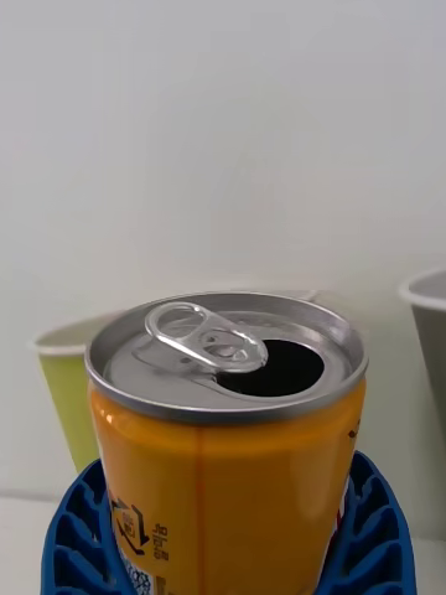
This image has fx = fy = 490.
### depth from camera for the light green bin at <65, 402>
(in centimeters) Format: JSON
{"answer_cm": 28.7}

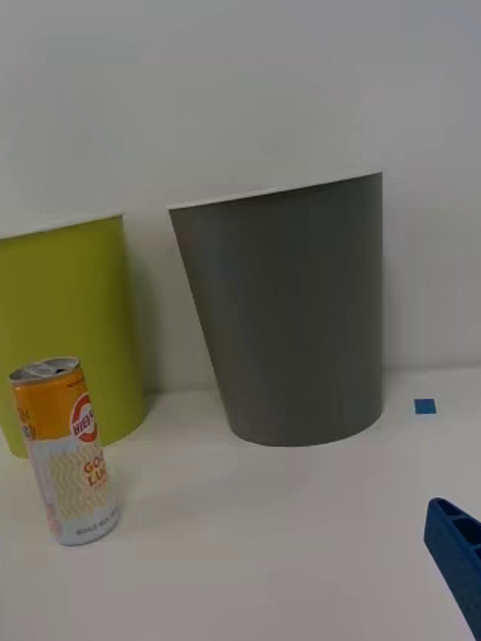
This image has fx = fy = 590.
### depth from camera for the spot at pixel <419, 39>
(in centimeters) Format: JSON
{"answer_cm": 59.4}

